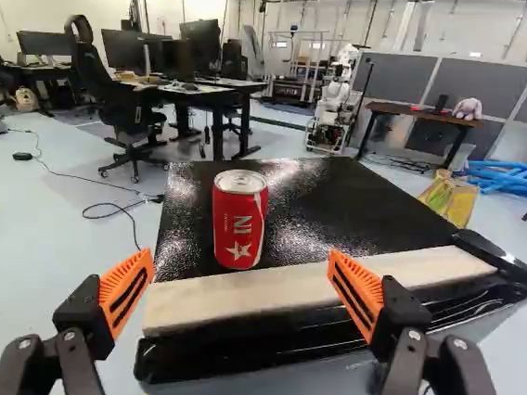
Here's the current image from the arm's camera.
What is the length of the red can at its widest or tallest, whichever is longer? 11.2 centimeters.
Tell me the distance from the camera to the small fridge. 38.0 centimeters.
Tell me how far into the scene the red can sits, measured from the camera. 22.0 centimeters.
Tell me if the red can is wider than 3.5 centimeters. Reply YES or NO. YES.
The red can and the small fridge: distance? 21.5 centimeters.
